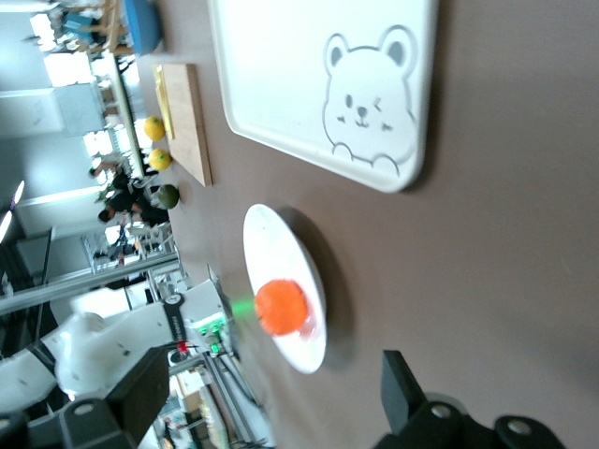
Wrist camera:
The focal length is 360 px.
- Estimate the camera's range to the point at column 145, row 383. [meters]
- The depth is 0.128 m.
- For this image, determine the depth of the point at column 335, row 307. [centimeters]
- Estimated at 41.3 cm.
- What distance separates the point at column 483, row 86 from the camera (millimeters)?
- Roughly 196 mm from the viewpoint.
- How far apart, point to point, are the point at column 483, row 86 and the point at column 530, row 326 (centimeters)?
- Straight line: 13.9 cm.
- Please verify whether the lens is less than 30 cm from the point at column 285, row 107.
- no
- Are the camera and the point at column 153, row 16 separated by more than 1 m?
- no
